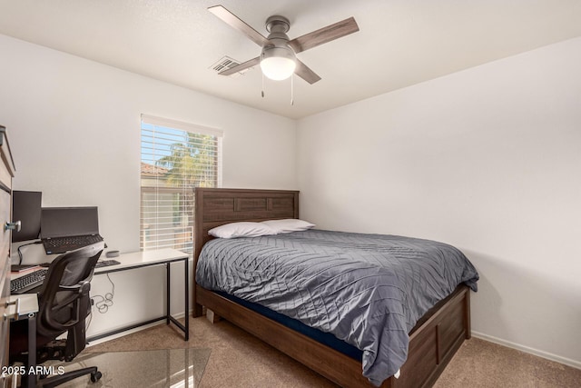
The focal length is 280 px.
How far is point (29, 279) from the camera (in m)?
1.673
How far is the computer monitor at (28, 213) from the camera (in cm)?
199.3
